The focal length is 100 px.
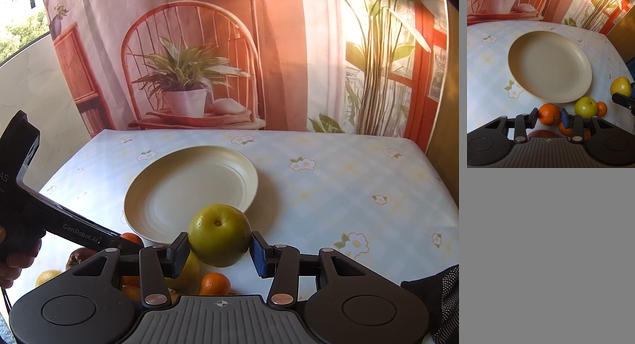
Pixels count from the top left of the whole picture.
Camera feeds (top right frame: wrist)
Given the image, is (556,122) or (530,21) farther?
(530,21)

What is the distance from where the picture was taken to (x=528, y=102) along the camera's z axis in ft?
0.562

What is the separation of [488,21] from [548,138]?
49.8 cm

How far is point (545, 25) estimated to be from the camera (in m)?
0.299

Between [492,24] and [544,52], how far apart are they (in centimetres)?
21.7

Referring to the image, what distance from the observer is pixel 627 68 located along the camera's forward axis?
38.0cm

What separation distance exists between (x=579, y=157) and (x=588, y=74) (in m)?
0.206

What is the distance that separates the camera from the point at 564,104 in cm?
19.2

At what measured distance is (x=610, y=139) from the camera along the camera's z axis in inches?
2.00

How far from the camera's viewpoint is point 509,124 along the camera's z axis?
9.0 cm

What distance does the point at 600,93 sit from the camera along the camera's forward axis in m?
0.240

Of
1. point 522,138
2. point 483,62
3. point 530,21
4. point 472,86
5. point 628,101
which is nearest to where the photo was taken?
point 522,138

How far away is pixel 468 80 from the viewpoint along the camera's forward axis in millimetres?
145

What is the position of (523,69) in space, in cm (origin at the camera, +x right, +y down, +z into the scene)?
(-5.6, -3.1, 19.2)

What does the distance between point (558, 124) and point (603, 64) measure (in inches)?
10.31

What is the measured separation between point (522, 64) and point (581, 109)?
148 millimetres

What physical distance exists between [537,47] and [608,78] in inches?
9.43

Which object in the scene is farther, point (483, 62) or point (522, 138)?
point (483, 62)

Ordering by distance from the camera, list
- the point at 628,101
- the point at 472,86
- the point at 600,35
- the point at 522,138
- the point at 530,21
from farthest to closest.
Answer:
the point at 600,35, the point at 530,21, the point at 472,86, the point at 628,101, the point at 522,138

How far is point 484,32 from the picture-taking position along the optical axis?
0.208 meters

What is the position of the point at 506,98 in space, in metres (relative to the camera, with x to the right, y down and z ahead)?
(-0.082, 0.025, 0.161)

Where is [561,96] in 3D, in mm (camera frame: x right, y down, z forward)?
(21, 25, 189)

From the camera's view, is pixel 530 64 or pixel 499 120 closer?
pixel 499 120
